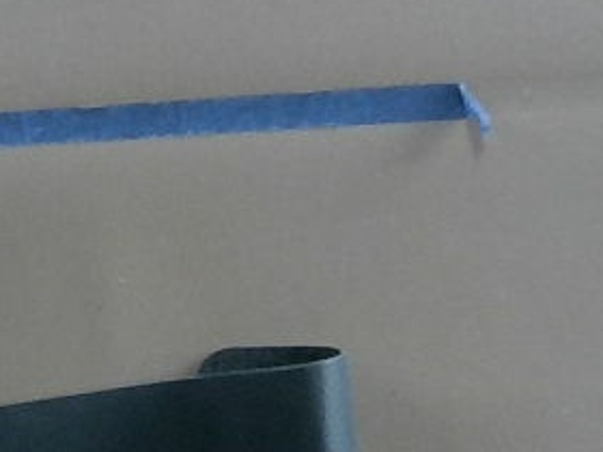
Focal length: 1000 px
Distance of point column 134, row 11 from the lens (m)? 0.28 m
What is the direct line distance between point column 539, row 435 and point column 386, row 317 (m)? 0.05 m
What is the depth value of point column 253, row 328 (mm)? 271 mm
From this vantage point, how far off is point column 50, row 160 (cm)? 28 cm
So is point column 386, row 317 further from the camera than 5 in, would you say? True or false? true
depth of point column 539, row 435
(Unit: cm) 26 cm
